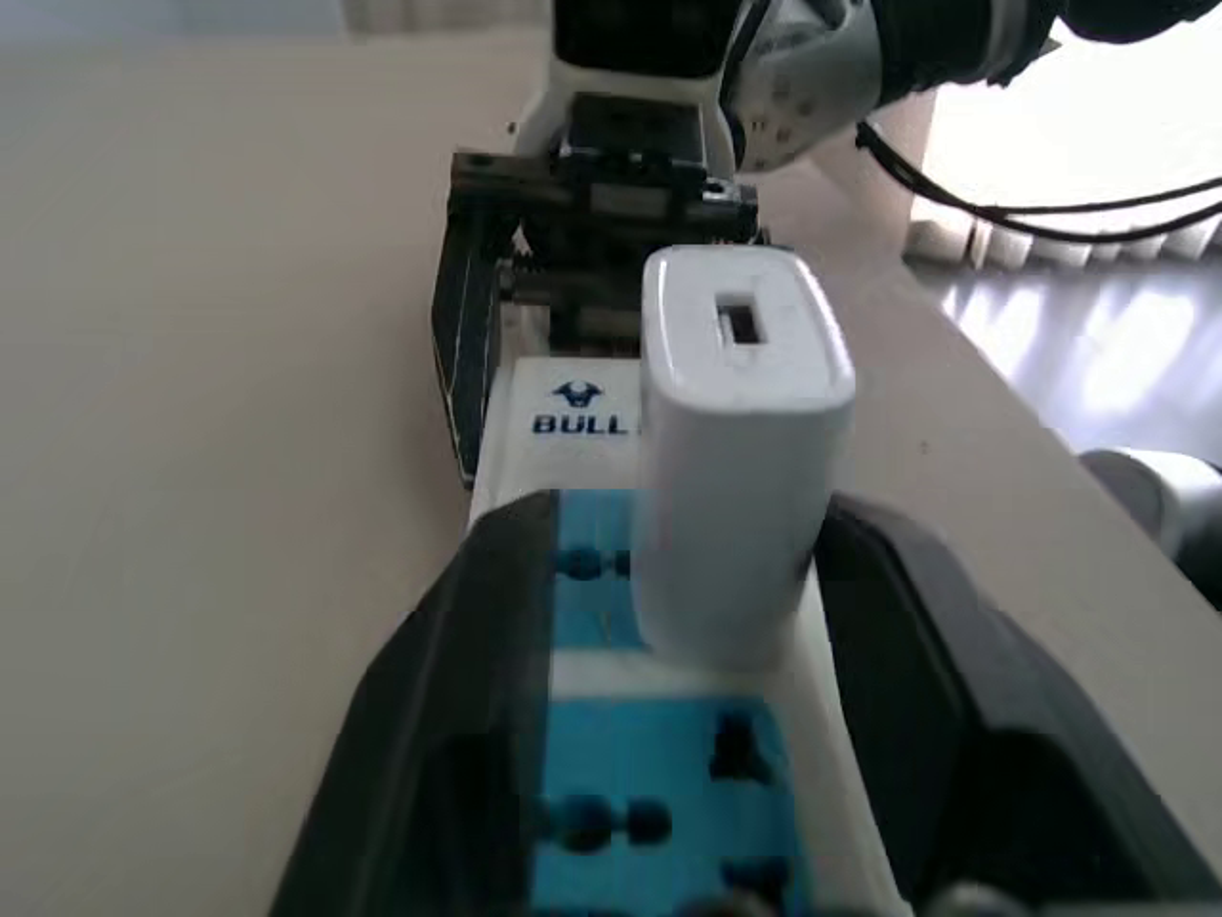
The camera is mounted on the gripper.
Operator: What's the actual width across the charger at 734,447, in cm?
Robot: Around 2.3 centimetres across.
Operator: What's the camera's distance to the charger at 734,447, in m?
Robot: Its depth is about 0.082 metres.
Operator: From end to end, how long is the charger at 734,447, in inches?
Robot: 2.4 inches end to end.
